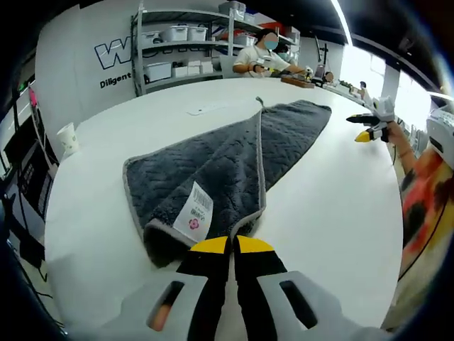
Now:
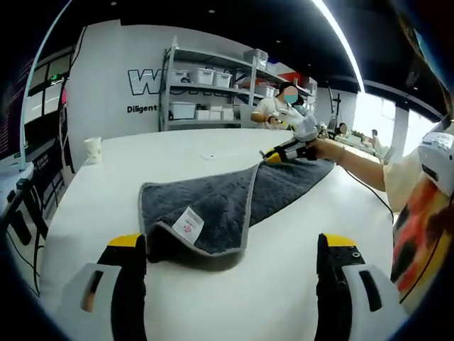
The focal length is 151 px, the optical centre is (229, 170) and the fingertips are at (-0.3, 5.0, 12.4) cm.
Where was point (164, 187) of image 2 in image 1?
[151, 158]
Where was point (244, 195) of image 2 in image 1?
[253, 153]
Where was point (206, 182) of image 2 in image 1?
[199, 141]
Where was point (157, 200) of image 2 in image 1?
[147, 178]
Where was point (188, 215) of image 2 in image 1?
[194, 201]
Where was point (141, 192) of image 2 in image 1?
[125, 172]
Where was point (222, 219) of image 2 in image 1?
[234, 193]
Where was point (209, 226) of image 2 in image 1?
[219, 207]
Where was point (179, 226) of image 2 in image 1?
[182, 223]
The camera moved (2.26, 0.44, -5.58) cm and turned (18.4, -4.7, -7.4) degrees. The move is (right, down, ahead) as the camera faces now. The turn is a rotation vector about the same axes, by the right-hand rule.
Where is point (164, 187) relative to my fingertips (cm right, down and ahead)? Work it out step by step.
Same point in image 1: (151, 158)
Lens distortion: too large to triangulate
Depth by eye ≈ 28.7 cm
Right of the camera ≈ -13.4 cm
Down from the camera ≈ 3.6 cm
Offset = (right, down, depth) - fingertips = (-13.4, 3.6, 28.7) - (-0.3, 5.0, 12.4) = (-13.1, -1.4, 16.3) cm
Would the fingertips close on that exact spot? no
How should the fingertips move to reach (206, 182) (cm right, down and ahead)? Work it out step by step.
Same point in image 1: (199, 141)
Lens distortion: small
Without the rotation = (199, 141) rotated by (-18.4, 4.7, 7.4) degrees = (213, 187)
Disparity in x = 213 - 206 = 7 px, too small to triangulate
Depth by eye ≈ 33.5 cm
Right of the camera ≈ -5.3 cm
Down from the camera ≈ 2.7 cm
Offset = (right, down, depth) - fingertips = (-5.3, 2.7, 33.5) - (-0.3, 5.0, 12.4) = (-5.0, -2.3, 21.1) cm
Would the fingertips close on that exact spot? no
